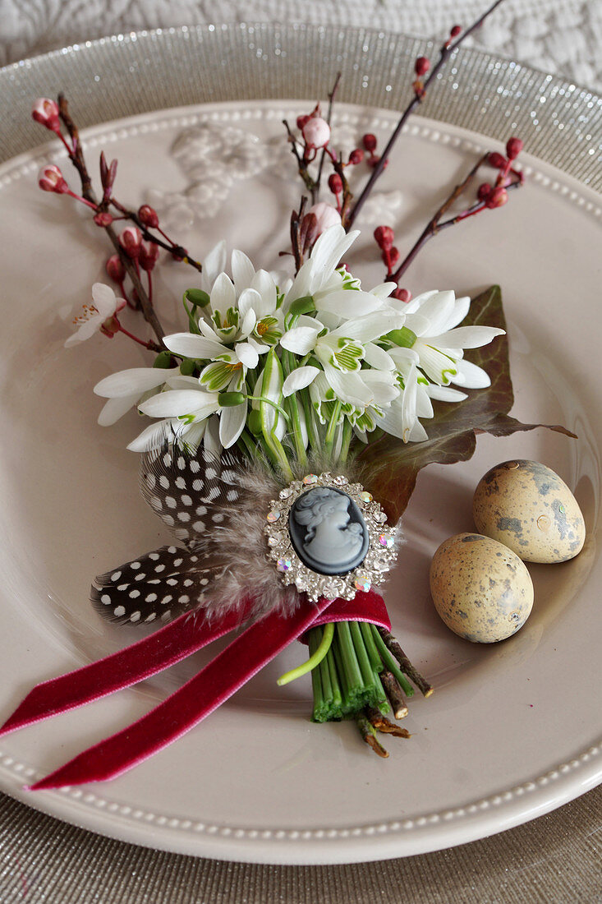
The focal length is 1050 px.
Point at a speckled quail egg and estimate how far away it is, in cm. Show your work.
Pixel: (480, 588)
Opposite edges: (446, 540), (512, 634)
Size in the image = √((512 − 446)² + (634 − 540)²) = 115 px
True size ≈ 3.1 cm
Distance from the camera = focal length × true size ÷ size in the image = 1050 × 3.1 ÷ 115 = 28.3 cm
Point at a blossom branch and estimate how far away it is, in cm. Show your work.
Pixel: (109, 229)
Opposite edges: (59, 96), (162, 345)
Size in the image = √((162 − 59)² + (345 − 96)²) = 269 px
True size ≈ 9.2 cm
Distance from the camera = focal length × true size ÷ size in the image = 1050 × 9.2 ÷ 269 = 35.9 cm
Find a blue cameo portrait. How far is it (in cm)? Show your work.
Pixel: (328, 531)
Opposite edges: (308, 490), (347, 571)
Size in the image = √((347 − 308)² + (571 − 490)²) = 90 px
True size ≈ 2.4 cm
Distance from the camera = focal length × true size ÷ size in the image = 1050 × 2.4 ÷ 90 = 28.0 cm
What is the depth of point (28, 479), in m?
0.328
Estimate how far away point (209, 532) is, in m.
0.297
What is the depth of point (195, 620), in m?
0.292
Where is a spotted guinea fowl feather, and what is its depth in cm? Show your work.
Pixel: (156, 586)
Opposite edges: (93, 604), (225, 566)
Size in the image = √((225 − 93)² + (604 − 566)²) = 137 px
True size ≈ 3.9 cm
Distance from the camera = focal length × true size ÷ size in the image = 1050 × 3.9 ÷ 137 = 29.9 cm
